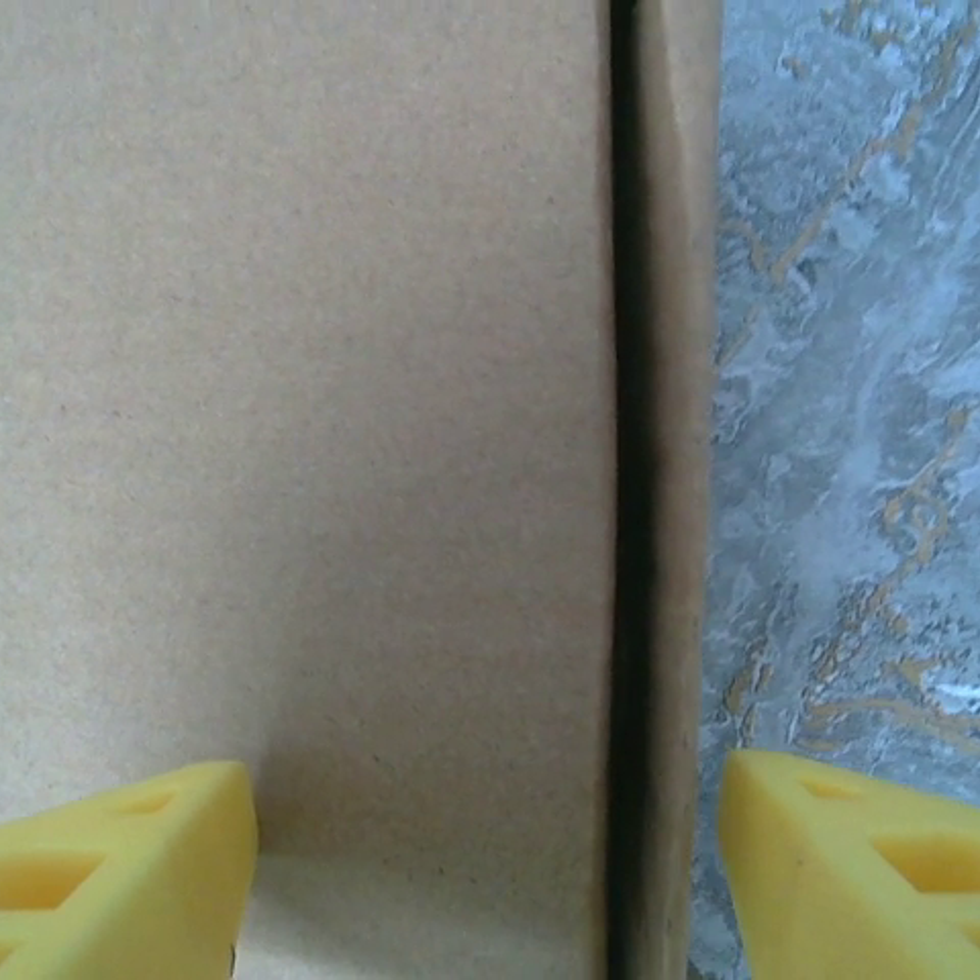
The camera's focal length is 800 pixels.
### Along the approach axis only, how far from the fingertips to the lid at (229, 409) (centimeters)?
2 centimeters

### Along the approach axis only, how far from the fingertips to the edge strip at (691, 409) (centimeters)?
2 centimeters

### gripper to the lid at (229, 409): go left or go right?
Left

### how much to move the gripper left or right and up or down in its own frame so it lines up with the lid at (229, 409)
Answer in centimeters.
Left by 3 centimeters and up by 4 centimeters

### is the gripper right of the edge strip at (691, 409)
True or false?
False

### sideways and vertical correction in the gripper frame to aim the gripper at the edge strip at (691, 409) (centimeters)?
Right by 2 centimeters and up by 4 centimeters

